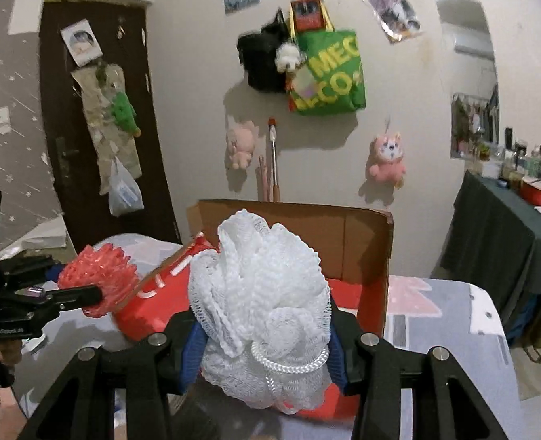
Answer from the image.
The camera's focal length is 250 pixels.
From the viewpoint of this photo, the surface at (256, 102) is 122.0 centimeters away.
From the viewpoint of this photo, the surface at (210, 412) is 22.1 centimeters away.
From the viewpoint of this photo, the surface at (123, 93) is 113.8 centimeters away.
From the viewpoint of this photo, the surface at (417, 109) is 93.8 centimeters away.
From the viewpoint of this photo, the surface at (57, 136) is 84.7 centimeters away.
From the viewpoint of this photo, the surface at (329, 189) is 128.2 centimeters away.
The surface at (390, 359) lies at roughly 6.3 centimeters from the camera.
